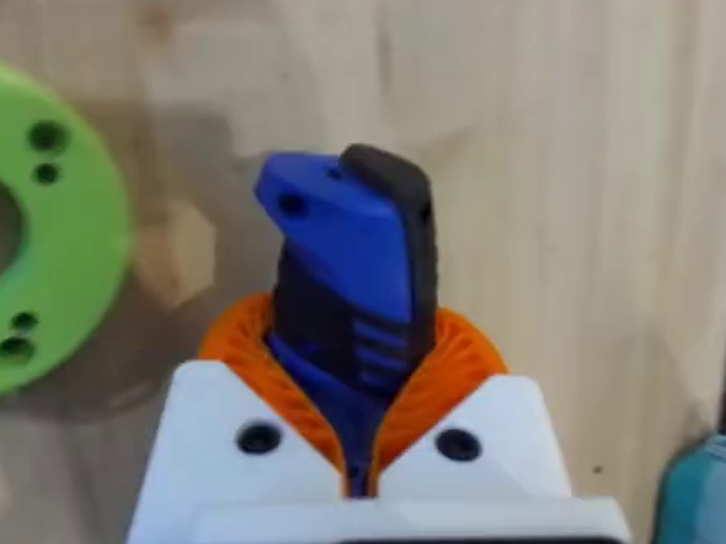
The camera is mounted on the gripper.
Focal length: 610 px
[request] As seen in the photo, which lies farther from the camera: the spot at pixel column 233, row 47 or the spot at pixel column 54, row 132?
[reply] spot at pixel column 233, row 47
[request] Tell me how far into the scene the spot at pixel column 438, row 325 sits, measured from the camera. Give it in cm. Number only.
[reply] 17.8
[request] What's the distance from my viewpoint to the spot at pixel column 243, row 278? Give it in cm. Number only.
[reply] 24.8
[request] distance from camera to the spot at pixel column 408, row 75? Give it in cm. Number only.
[reply] 26.8
[request] Of the two, the spot at pixel column 611, row 225 and the spot at pixel column 210, row 87, which one is farther back?
[reply] spot at pixel column 611, row 225
[request] Let me check the distance from the spot at pixel column 243, row 278 to the spot at pixel column 408, row 75. Give it in cm. Number only.
[reply] 11.4
[request] What's the length of the vector from the spot at pixel column 611, row 225 to the spot at pixel column 54, row 132? Give it in cm. Number only.
[reply] 33.6
